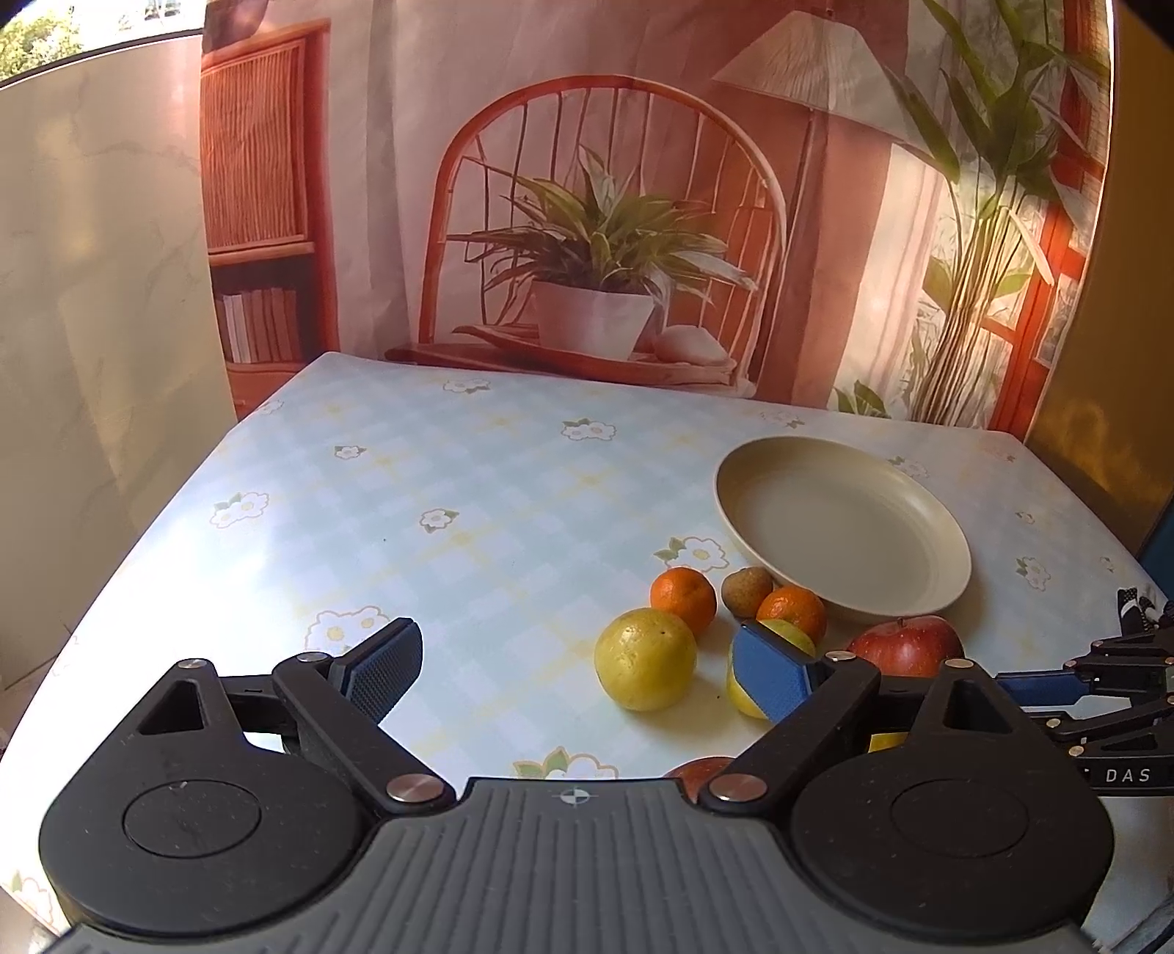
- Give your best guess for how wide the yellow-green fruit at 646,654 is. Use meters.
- about 0.044 meters
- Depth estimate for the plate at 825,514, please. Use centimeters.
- about 37.3 centimeters
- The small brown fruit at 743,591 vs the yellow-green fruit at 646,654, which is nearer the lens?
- the yellow-green fruit
